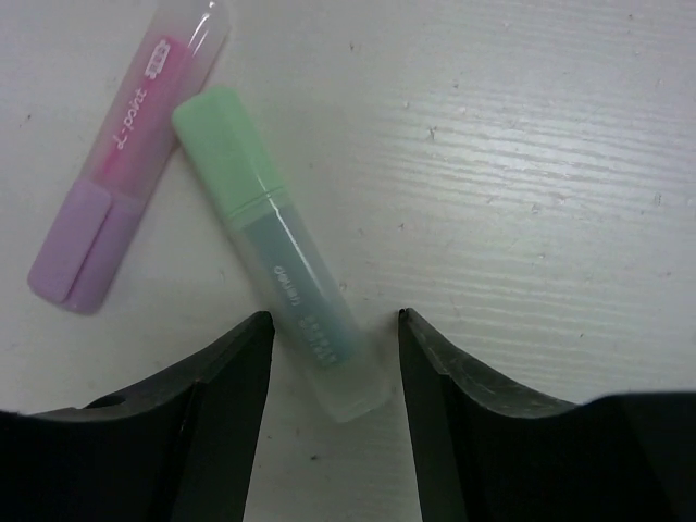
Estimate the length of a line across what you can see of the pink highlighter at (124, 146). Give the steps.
Physical size ≈ 2.5 cm
Opposite edges: (98, 133), (166, 166)
Size in pixels = √((166 - 98)² + (166 - 133)²) = 76 px
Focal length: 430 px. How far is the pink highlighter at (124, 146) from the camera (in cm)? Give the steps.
Distance = focal length · physical size / size in pixels = 430 · 2.5 / 76 = 14.1 cm
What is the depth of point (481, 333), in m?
0.149
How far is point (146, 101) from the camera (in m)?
0.144
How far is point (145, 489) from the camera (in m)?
0.060
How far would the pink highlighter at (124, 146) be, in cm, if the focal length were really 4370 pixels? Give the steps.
Distance = focal length · physical size / size in pixels = 4370 · 2.5 / 76 = 143.8 cm
